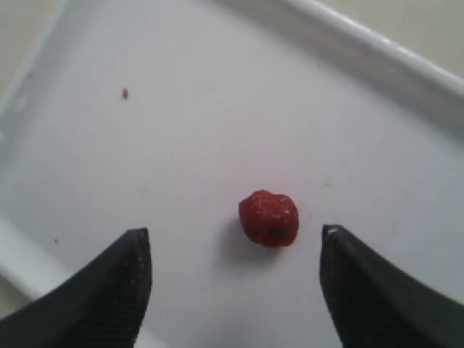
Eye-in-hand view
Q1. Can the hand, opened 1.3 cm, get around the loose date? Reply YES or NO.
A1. NO

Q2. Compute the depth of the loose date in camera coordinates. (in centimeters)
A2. 14.5 cm

